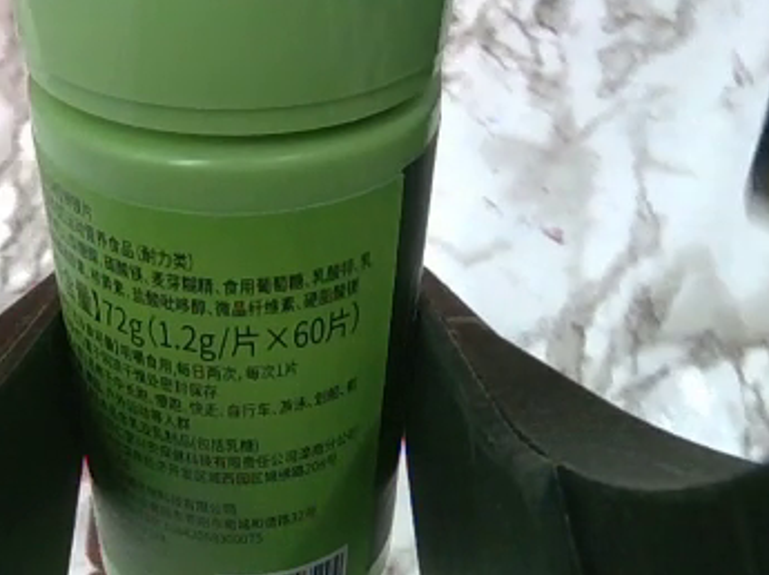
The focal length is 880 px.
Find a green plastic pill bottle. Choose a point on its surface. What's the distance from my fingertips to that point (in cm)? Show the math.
Where the fingertips would meet: at (249, 290), depth ≈ 14.9 cm
Green plastic pill bottle: at (232, 3), depth ≈ 7.5 cm
Ahead = object depth − fingertip depth = 7.5 − 14.9 = -7.4 cm
Right of the fingertips ≈ 0.2 cm
Down from the fingertips ≈ -3.4 cm
Distance = √(ahead² + right² + down²) = √((-7.4)² + 0.2² + (-3.4)²) = 8.1 cm
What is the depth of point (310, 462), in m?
0.109
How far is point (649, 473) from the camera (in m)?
0.066
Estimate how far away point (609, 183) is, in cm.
39.1
